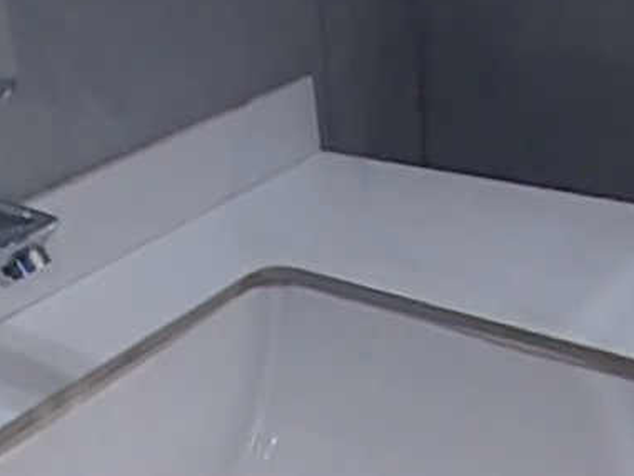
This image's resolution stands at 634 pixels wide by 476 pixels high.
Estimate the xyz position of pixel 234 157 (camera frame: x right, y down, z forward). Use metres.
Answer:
(-0.061, -0.060, 0.756)

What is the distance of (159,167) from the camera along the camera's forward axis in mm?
741

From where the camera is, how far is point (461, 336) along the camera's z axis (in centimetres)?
57.3

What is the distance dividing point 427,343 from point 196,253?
180mm

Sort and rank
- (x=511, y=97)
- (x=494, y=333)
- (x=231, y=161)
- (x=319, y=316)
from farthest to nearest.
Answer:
(x=511, y=97)
(x=231, y=161)
(x=319, y=316)
(x=494, y=333)

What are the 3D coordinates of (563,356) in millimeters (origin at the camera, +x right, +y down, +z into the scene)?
(128, 62, 541)

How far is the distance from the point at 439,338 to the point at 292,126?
0.24m

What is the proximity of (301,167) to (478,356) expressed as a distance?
26.7 cm

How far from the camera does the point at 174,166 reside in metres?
0.74

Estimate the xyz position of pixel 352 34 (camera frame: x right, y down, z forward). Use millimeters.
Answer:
(26, -150, 755)

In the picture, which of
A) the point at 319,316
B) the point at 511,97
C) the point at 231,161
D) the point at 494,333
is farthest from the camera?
the point at 511,97

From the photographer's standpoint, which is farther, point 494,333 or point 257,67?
point 257,67

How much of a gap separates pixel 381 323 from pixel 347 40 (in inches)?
10.17

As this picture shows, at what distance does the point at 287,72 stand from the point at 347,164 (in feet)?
0.31

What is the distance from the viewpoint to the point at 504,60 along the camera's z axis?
77.5cm

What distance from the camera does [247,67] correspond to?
81.6cm

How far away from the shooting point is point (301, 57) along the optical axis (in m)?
0.80

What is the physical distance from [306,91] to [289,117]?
2.5cm

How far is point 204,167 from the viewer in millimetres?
753

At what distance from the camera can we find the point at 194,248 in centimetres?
68.2

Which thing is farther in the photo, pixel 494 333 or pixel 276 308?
pixel 276 308

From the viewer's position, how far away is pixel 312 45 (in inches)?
30.67

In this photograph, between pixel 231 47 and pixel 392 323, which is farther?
pixel 231 47
